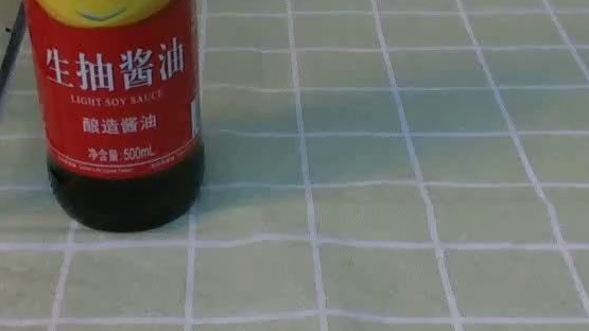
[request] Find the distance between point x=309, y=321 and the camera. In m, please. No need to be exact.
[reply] roughly 0.36 m
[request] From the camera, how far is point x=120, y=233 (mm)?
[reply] roughly 386 mm
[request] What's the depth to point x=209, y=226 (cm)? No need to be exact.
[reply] roughly 39 cm
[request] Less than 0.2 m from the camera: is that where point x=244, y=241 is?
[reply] nope
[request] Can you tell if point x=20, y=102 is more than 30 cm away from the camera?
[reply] yep
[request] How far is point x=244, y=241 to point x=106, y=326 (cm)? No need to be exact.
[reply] roughly 7 cm
